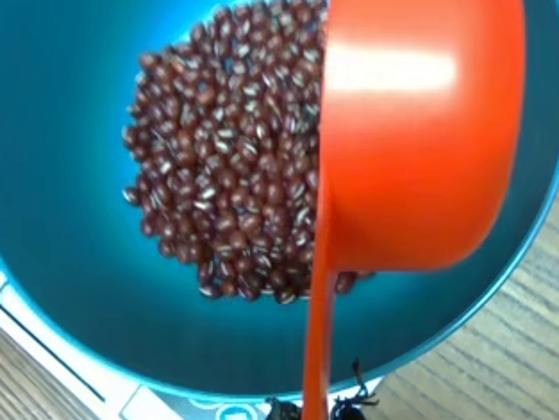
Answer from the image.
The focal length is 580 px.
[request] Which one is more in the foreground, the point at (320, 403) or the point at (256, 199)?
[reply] I'd say the point at (320, 403).
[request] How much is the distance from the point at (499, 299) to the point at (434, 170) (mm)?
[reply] Looks like 161 millimeters.
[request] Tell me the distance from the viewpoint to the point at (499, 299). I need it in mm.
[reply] Estimated at 228 millimeters.
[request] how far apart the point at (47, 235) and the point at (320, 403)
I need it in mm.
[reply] About 128 millimeters apart.
